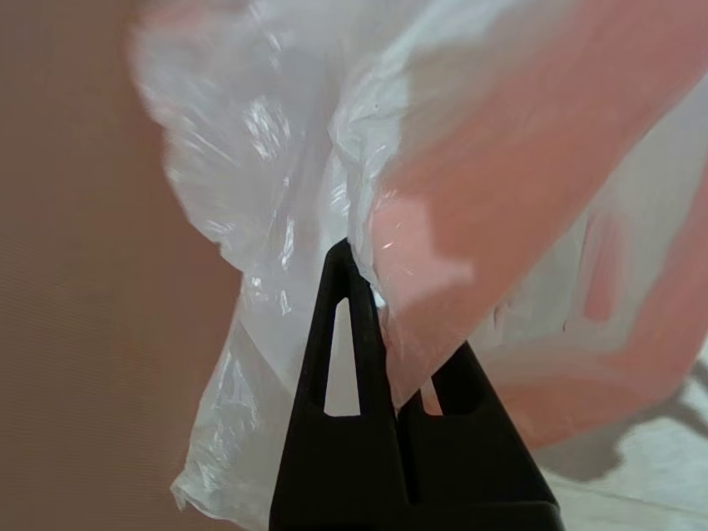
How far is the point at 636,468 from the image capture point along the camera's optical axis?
35.1cm

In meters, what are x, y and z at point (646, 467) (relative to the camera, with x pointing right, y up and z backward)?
(0.183, -0.127, -0.348)

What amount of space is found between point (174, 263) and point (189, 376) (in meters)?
0.06

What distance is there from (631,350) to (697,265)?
0.06 meters

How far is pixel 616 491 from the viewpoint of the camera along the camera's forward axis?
1.182ft

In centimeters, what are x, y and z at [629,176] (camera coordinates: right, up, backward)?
(14.2, 4.6, -29.0)

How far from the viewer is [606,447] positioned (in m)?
0.36

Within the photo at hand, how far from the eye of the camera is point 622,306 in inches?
12.09

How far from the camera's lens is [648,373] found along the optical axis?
0.32 metres

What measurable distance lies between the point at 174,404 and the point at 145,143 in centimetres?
13.7

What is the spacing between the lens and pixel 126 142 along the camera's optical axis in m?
0.26

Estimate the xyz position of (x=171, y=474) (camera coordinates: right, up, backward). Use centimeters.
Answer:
(-9.8, -11.2, -28.2)

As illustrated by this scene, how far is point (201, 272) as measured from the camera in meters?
0.30

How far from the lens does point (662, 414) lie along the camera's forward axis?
13.24 inches

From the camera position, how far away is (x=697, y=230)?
0.973ft
